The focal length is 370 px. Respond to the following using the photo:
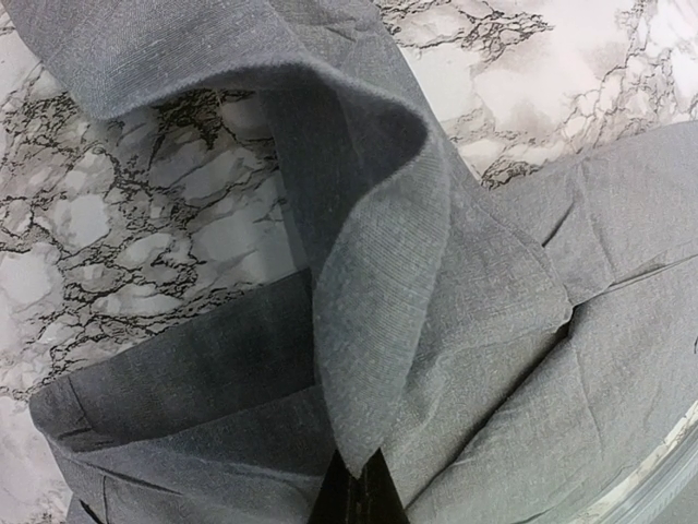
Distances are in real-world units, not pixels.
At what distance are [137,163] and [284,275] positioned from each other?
3.04 inches

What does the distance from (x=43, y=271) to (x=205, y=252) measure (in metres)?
0.08

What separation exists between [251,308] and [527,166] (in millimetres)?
144

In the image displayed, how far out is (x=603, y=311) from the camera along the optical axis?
0.17m

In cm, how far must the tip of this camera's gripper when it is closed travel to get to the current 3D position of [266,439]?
7.4

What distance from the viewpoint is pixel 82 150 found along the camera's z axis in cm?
12.0

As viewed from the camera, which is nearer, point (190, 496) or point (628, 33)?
point (190, 496)

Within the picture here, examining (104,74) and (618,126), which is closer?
(104,74)

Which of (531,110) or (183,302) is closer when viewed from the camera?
(183,302)

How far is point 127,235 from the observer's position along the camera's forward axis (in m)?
0.13

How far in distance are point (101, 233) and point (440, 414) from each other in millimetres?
174

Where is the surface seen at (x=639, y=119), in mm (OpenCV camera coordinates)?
(188, -99, 180)

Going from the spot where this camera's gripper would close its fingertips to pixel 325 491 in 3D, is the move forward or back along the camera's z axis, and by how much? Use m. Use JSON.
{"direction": "back", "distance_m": 0.025}

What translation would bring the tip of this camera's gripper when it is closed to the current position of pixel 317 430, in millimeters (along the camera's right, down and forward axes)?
(-18, 19, 60)

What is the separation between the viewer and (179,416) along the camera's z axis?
14.3 centimetres

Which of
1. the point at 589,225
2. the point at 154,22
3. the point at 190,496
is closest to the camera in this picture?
the point at 154,22

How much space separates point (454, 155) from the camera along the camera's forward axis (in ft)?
0.49

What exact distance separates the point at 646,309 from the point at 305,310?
0.20 m

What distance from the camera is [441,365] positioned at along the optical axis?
0.514 feet

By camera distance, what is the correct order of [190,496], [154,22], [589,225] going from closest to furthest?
[154,22]
[190,496]
[589,225]

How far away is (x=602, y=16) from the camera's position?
6.54 inches

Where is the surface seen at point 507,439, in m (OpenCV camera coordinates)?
(0.076, 0.085, 0.161)

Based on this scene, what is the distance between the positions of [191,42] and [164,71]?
0.053 ft

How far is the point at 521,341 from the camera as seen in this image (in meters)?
0.17

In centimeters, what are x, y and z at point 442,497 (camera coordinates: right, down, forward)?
(4.5, 11.8, 16.3)

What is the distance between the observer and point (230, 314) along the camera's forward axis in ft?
0.47

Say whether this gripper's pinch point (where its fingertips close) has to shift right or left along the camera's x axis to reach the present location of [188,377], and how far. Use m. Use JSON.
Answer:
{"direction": "left", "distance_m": 0.073}
